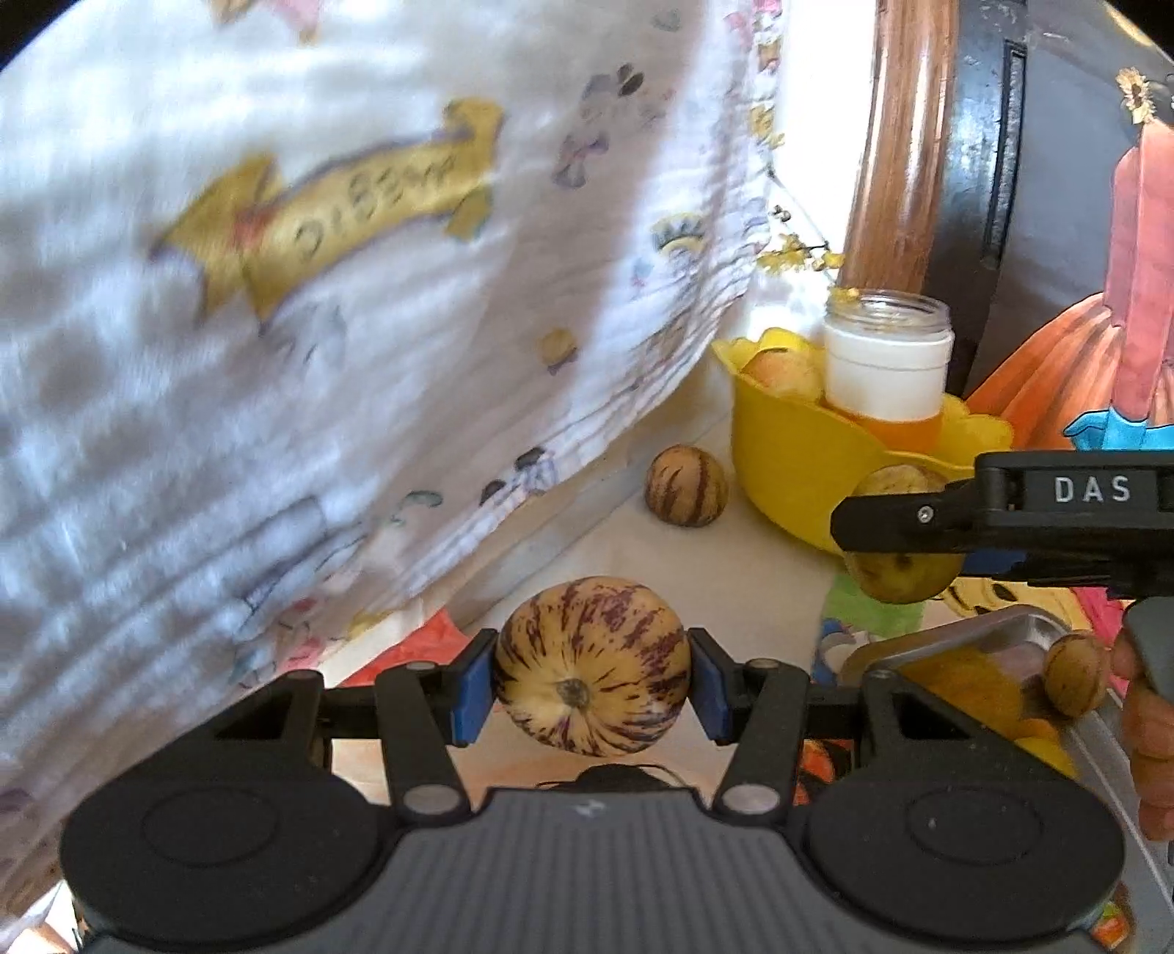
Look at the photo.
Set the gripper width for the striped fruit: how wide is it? 4.7 cm
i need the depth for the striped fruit 12.0 cm
